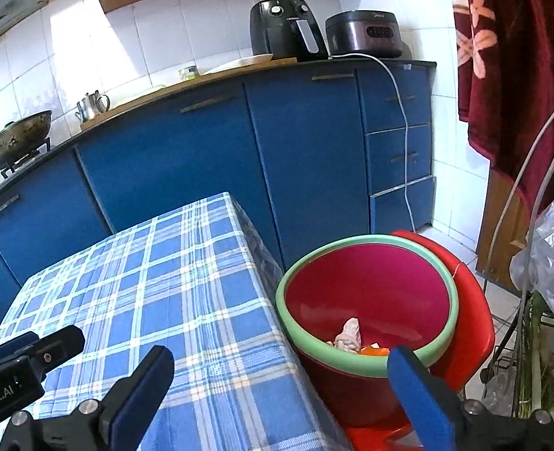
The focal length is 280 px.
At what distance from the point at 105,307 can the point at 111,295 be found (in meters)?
0.02

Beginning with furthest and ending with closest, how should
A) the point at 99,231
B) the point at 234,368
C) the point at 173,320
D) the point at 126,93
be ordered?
the point at 126,93
the point at 99,231
the point at 173,320
the point at 234,368

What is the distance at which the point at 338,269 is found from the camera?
0.46m

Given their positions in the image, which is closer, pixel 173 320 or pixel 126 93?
pixel 173 320

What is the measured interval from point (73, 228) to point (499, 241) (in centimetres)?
134.9

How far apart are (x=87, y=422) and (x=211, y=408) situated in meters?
0.16

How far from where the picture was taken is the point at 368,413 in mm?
348

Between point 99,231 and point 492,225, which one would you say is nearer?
point 99,231

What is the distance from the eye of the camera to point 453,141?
95.3 centimetres

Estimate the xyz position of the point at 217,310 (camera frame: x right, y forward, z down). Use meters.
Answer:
(-0.061, 0.277, 0.086)

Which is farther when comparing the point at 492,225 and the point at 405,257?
the point at 492,225

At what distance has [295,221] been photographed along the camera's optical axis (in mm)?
923

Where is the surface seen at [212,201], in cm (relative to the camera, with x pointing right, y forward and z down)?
(-12.4, 53.6, -4.9)

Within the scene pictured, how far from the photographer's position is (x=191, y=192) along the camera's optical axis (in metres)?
0.74

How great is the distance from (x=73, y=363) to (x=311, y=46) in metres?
0.99

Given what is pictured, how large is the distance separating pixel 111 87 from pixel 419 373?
1.28 m

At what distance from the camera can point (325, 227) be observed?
984 mm

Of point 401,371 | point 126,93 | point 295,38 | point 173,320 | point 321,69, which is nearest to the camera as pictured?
point 401,371

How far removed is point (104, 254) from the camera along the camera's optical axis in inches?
18.10

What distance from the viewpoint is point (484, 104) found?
508 mm

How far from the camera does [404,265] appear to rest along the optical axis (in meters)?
0.41

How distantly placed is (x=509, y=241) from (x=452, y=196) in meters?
0.38

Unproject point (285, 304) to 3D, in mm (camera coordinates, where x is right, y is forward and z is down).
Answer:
(11, 334, 96)
